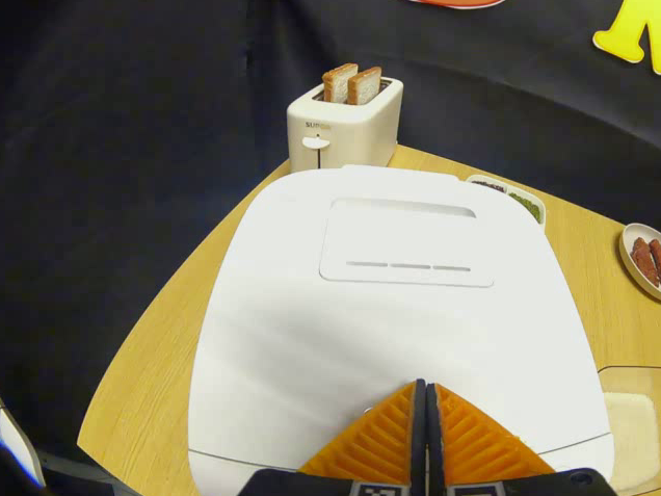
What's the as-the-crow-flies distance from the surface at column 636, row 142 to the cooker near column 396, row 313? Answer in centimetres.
68.2 cm
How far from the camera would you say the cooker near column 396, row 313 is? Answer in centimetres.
17.7 cm
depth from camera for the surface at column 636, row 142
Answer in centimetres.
42.5 cm
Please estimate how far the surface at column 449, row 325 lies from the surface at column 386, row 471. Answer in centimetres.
10.6 cm
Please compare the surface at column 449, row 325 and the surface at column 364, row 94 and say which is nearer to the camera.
The surface at column 449, row 325
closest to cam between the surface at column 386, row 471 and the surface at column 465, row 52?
The surface at column 386, row 471
